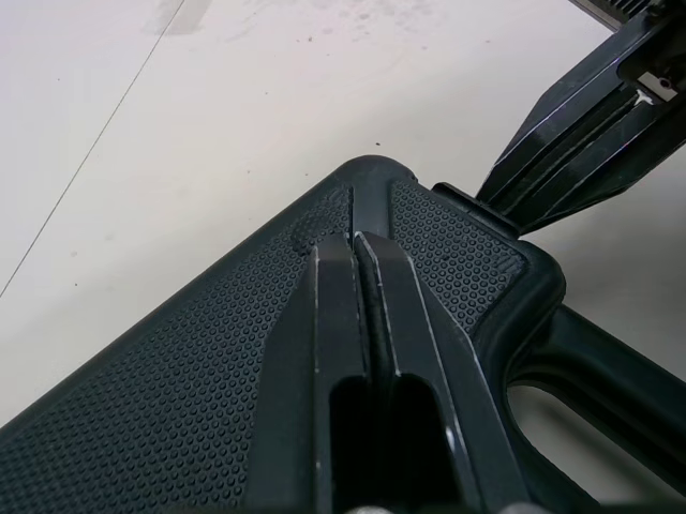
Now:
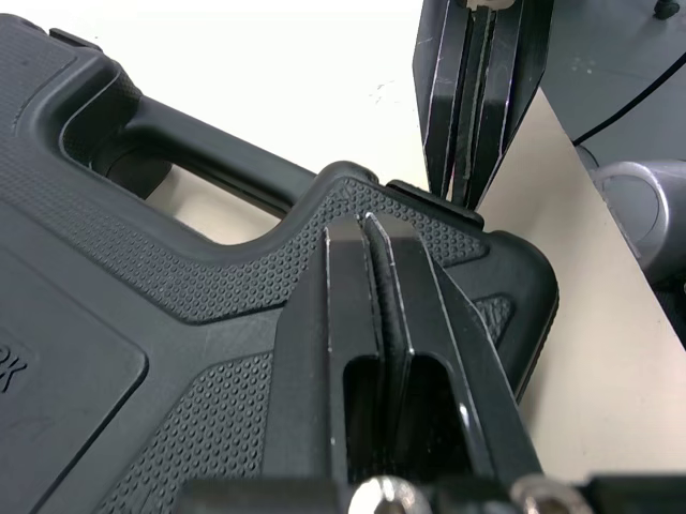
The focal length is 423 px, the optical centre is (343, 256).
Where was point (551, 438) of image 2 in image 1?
out of view
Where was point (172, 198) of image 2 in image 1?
hidden
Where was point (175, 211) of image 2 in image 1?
hidden
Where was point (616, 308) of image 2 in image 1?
out of view
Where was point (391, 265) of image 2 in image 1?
on the gripper
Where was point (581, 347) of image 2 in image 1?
out of view
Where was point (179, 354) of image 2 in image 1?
moved
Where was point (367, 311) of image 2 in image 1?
on the gripper
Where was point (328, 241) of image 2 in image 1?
on the gripper
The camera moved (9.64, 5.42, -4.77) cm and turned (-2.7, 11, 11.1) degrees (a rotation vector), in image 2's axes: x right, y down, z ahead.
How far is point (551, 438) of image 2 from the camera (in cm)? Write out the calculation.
Match in image 1: out of view, so can't triangulate
Depth ≈ 13.5 cm
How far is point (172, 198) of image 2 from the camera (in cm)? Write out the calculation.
Match in image 1: hidden, so can't triangulate
Depth ≈ 18.3 cm
